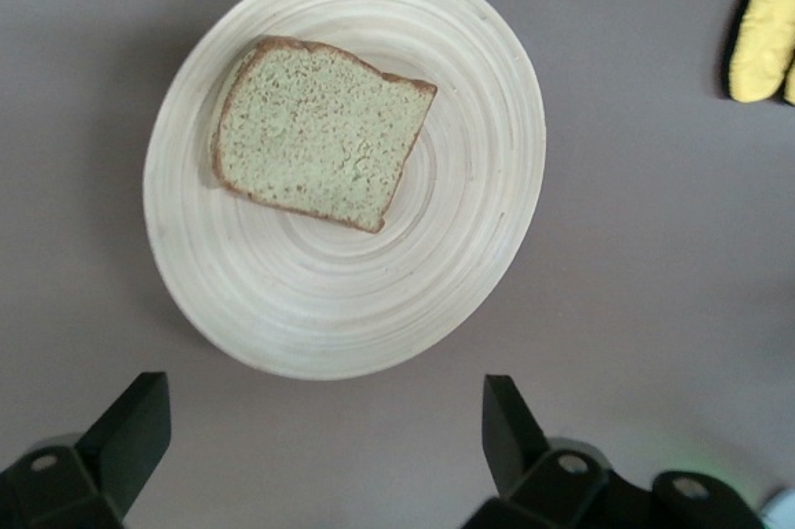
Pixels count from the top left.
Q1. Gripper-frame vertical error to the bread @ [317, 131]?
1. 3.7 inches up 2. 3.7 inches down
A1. 1.

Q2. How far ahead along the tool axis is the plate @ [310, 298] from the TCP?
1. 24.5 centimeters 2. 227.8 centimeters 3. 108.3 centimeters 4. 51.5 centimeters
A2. 1.

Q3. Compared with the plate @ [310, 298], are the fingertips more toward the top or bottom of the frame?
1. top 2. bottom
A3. 2.

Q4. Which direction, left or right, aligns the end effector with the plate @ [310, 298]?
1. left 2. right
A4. 1.

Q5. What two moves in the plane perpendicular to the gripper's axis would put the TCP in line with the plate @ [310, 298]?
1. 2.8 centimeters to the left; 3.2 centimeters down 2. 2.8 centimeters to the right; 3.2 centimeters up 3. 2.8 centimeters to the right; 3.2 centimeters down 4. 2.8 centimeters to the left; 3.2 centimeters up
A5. 1.

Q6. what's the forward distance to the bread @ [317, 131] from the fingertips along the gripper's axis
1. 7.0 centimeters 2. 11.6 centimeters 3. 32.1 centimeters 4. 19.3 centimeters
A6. 4.

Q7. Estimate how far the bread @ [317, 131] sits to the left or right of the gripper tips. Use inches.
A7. 0.7 inches to the left

